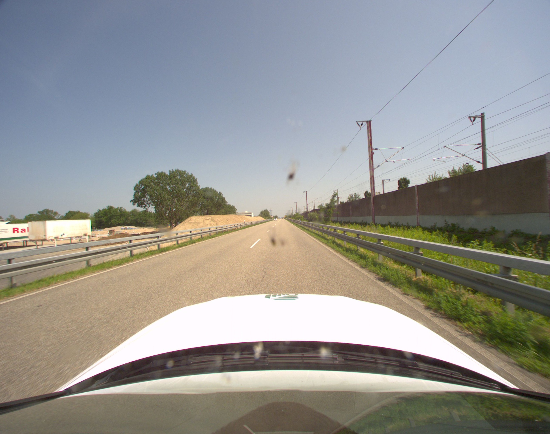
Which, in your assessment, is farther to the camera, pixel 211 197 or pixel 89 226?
pixel 211 197

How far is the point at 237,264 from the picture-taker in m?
6.78

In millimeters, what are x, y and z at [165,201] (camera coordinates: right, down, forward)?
(-20020, -2569, 36482)

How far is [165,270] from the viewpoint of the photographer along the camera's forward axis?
633 centimetres

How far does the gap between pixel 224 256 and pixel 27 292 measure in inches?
199

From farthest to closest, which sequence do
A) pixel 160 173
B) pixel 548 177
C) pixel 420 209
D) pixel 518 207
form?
pixel 160 173 → pixel 420 209 → pixel 518 207 → pixel 548 177

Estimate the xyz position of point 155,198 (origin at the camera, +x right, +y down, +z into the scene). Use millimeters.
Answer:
(-22299, -3090, 37315)

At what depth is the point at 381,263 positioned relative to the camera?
235 inches

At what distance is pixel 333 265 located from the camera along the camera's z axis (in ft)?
20.9

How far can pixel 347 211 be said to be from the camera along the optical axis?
31626 mm

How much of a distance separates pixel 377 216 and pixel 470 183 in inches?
438

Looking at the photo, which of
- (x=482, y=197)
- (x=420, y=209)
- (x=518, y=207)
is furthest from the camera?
(x=420, y=209)

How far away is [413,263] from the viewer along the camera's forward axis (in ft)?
15.4

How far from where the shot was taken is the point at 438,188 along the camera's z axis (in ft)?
43.3

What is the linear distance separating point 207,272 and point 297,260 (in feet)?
9.83

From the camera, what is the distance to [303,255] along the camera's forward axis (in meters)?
8.11

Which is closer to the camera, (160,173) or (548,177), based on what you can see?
(548,177)

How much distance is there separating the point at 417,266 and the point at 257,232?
713 inches

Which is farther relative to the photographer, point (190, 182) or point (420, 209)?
point (190, 182)

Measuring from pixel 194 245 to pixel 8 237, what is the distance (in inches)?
1677

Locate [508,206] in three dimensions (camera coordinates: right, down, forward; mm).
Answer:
(10219, -399, 9171)

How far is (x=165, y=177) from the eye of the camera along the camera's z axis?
36179mm

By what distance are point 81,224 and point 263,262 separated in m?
44.9
